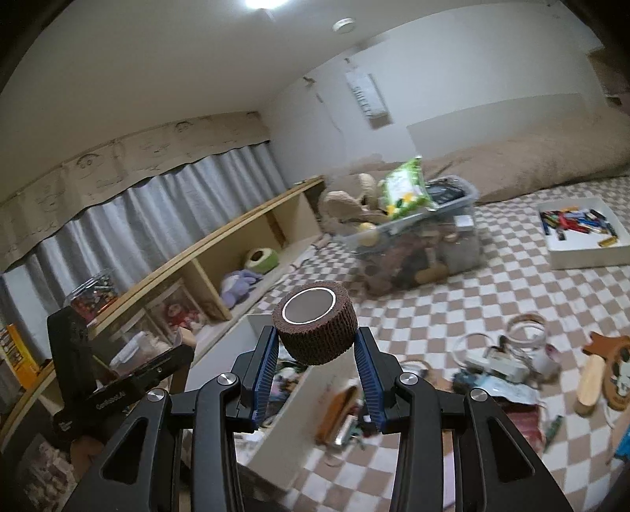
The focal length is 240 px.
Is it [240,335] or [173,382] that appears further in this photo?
[240,335]

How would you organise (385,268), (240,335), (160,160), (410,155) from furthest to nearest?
(410,155), (160,160), (385,268), (240,335)

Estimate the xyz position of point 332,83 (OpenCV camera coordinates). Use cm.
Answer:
(8.4, -107.5, 109.2)

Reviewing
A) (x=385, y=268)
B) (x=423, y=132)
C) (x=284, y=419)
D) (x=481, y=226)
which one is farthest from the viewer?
(x=423, y=132)

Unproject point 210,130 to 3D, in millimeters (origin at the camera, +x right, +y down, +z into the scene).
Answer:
(-601, -793, 1108)

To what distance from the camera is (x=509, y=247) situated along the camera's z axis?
0.506m

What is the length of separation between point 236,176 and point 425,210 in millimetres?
1119

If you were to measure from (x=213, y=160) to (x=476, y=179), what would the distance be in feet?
4.240

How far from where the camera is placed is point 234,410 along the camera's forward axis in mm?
62

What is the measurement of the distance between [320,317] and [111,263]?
97.9 centimetres

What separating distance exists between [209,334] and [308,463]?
607 millimetres

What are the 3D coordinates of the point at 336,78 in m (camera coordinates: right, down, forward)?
(0.106, -1.093, 1.065)

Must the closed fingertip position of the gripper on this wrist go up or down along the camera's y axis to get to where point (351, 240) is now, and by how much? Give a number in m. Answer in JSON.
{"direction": "up", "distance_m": 0.111}

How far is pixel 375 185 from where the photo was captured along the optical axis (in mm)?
573

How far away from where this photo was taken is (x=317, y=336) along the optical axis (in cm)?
9.8

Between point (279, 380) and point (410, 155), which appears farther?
point (410, 155)

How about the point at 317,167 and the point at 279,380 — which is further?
the point at 317,167

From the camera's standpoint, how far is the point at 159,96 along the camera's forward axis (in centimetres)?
63.9

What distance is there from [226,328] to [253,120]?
53.13 inches

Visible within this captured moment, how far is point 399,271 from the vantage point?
23.95 inches

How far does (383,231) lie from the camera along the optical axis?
55.4 centimetres

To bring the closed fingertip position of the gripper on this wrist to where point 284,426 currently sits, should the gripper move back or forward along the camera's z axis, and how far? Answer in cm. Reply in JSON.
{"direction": "forward", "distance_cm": 13.3}

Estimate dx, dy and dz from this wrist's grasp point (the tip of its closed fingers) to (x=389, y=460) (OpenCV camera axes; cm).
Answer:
(9.5, 21.8, 11.2)

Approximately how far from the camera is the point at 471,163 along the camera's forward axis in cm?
84.1

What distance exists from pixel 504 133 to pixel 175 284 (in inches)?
63.10

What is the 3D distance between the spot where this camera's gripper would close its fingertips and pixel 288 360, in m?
0.381

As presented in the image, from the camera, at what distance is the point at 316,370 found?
33.6 cm
